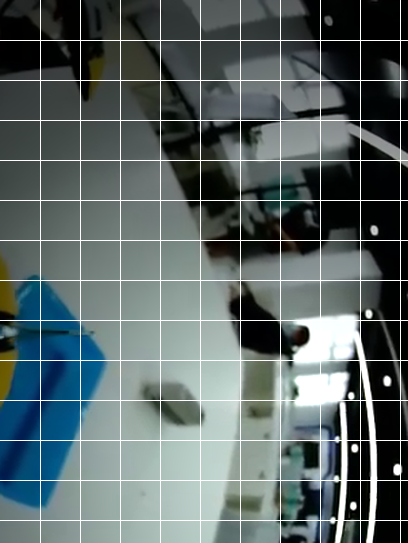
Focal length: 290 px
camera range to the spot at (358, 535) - 2.62 m
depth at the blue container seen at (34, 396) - 0.23 m
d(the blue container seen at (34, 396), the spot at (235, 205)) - 2.04 m
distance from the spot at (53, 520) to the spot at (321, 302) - 3.99 m
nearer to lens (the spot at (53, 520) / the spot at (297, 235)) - the spot at (53, 520)
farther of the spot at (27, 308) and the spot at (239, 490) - the spot at (239, 490)
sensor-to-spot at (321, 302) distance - 3.76 m
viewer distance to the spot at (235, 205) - 2.13 m
